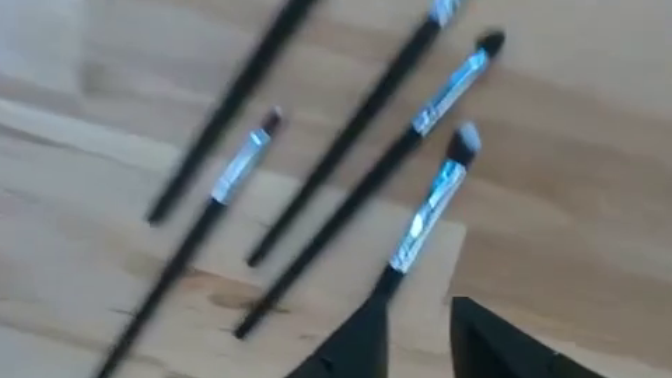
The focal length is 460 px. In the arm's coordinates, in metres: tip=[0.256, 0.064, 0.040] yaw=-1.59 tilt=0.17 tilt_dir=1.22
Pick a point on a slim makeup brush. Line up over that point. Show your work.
Slim makeup brush: pixel (244, 163)
Going straight down, the gripper lands at: (436, 244)
Gap right in the picture ≈ -0.067 m
Gap up in the picture ≈ 0.027 m
Picture right, in the arm's axes = (cos(yaw), sin(yaw)) = (cos(-1.59), sin(-1.59)) = (-0.019, -1.000)
Picture up, in the arm's axes = (-sin(yaw), cos(yaw)) = (1.000, -0.019)
Move = gap right × picture right + gap up × picture up = -0.067 × (-0.019, -1.000) + 0.027 × (1.000, -0.019) = (0.028, 0.066) m
New position = tip + move = (0.256, 0.064) + (0.028, 0.066) = (0.284, 0.130) m
Distance to move = √(0.028² + 0.066²) = 0.072 m
Lined up before moving (within 0.02 m)? 0.072 ≥ 0.02, so no
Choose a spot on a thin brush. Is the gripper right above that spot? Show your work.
Thin brush: pixel (490, 44)
Going straight down, the gripper lands at: (436, 244)
Gap right in the picture ≈ 0.014 m
Gap up in the picture ≈ 0.064 m
Picture right, in the arm's axes = (cos(yaw), sin(yaw)) = (cos(-1.59), sin(-1.59)) = (-0.019, -1.000)
Picture up, in the arm's axes = (-sin(yaw), cos(yaw)) = (1.000, -0.019)
Move = gap right × picture right + gap up × picture up = 0.014 × (-0.019, -1.000) + 0.064 × (1.000, -0.019) = (0.064, -0.015) m
New position = tip + move = (0.256, 0.064) + (0.064, -0.015) = (0.320, 0.049) m
Distance to move = √(0.064² + (-0.015)²) = 0.066 m
Lined up (within 0.02 m)? 0.066 ≥ 0.02, so no
